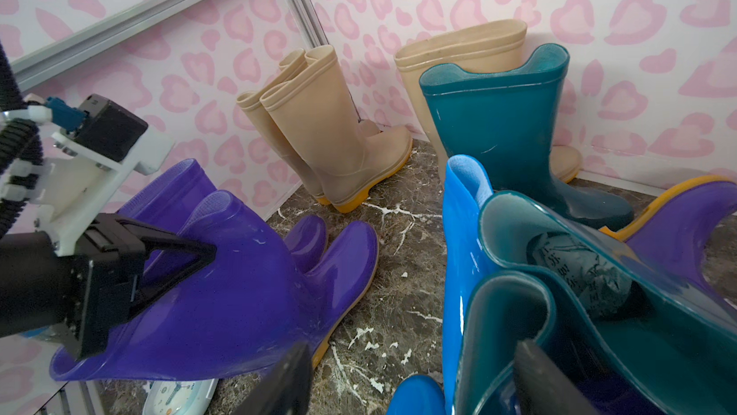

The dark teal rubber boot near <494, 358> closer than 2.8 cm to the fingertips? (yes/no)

no

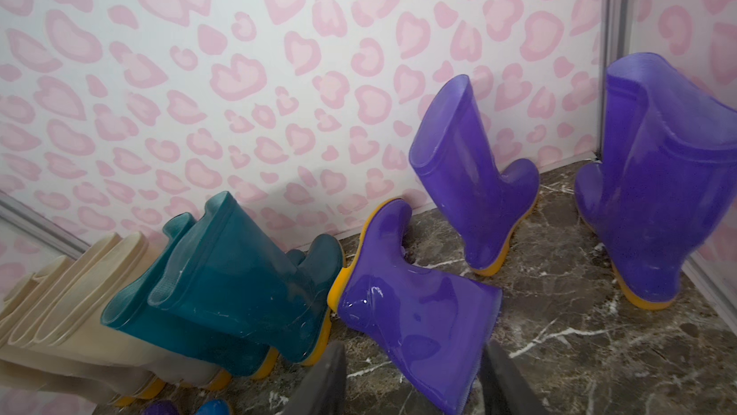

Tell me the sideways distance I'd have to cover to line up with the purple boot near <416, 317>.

0.8 cm to the right

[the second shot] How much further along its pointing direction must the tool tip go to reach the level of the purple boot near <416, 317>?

~26.6 cm

